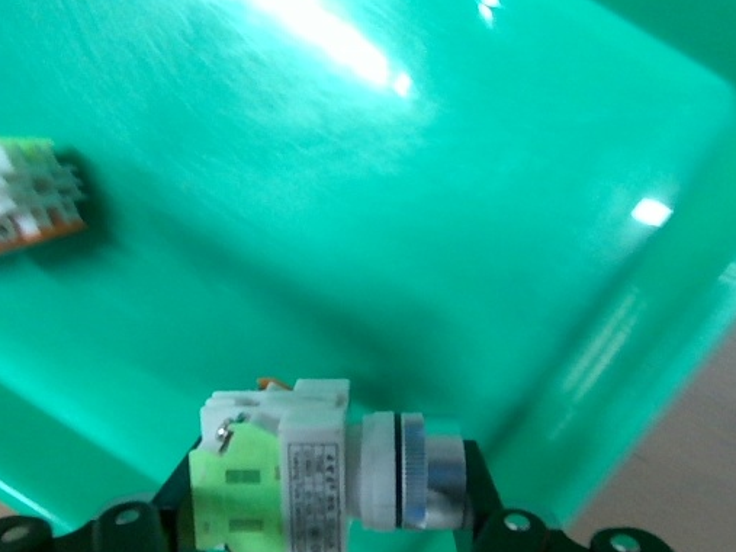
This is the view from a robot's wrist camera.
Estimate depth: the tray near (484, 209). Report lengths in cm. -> roughly 17.0 centimeters
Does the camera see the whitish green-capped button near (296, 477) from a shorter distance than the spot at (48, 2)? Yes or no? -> yes
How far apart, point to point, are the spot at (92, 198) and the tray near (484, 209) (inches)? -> roughly 5.1 inches
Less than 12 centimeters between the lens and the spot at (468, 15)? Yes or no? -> no
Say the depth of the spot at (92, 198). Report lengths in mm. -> roughly 190 millimeters
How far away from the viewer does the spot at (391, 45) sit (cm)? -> roughly 16.3 centimeters
